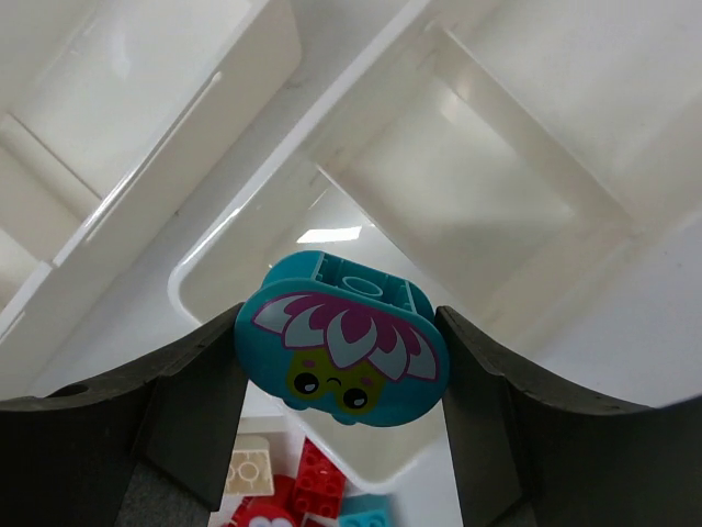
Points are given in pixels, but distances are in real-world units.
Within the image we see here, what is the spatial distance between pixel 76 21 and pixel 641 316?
15.71 inches

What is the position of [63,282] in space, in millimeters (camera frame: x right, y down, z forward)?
(-153, 12, 219)

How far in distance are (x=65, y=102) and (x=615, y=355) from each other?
39.1 cm

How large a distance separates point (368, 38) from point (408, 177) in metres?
0.088

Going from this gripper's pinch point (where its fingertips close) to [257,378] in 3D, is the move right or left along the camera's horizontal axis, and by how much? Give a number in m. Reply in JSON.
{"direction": "left", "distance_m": 0.023}

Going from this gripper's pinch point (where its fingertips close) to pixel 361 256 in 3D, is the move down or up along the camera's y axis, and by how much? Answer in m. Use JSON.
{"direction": "up", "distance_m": 0.022}

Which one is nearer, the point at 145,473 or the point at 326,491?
the point at 145,473

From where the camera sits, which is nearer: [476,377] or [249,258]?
[476,377]

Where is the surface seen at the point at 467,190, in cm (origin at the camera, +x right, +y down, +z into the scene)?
(6.6, -4.3, 26.5)

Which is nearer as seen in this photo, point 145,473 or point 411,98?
point 145,473

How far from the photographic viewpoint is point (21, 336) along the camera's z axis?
22.9cm

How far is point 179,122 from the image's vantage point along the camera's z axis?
0.644ft

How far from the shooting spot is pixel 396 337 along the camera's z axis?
4.59 inches

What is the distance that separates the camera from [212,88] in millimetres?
196

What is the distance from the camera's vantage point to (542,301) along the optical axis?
270 millimetres

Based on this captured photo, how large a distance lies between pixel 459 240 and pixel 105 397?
0.227m

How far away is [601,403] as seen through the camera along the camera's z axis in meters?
0.069

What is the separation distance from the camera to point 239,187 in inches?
10.92

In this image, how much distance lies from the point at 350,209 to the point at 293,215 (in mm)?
36

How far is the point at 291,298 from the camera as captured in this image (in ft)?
0.384

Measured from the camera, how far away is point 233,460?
27.7 centimetres

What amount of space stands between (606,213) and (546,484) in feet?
0.793

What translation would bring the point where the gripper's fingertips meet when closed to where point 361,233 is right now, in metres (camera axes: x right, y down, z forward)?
(0.006, -0.036, 0.124)

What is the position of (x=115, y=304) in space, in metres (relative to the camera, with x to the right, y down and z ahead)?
(-0.168, 0.030, 0.293)

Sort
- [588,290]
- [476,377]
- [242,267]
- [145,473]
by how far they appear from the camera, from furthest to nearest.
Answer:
[588,290] > [242,267] > [476,377] > [145,473]

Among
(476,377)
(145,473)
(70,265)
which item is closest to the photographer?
(145,473)

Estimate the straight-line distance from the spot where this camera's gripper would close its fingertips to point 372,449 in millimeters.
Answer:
96
